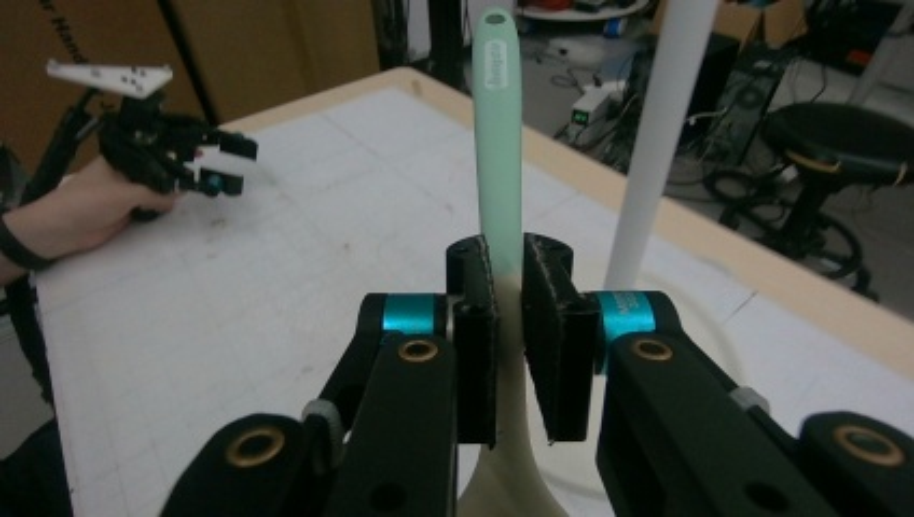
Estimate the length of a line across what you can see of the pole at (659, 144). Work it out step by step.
Physical size ≈ 2.0 cm
Opposite edges: (636, 137), (676, 149)
Apparent size = sqrt((676 - 636)^2 + (149 - 137)^2) = 42 px
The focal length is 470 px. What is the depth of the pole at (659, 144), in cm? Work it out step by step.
Depth = focal length * physical size / apparent size = 470 * 2.0 / 42 = 22.4 cm
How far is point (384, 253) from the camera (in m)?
0.463
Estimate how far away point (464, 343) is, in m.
0.074
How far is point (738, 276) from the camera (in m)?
0.436
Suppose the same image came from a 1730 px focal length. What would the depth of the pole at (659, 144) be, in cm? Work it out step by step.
Depth = focal length * physical size / apparent size = 1730 * 2.0 / 42 = 82.4 cm
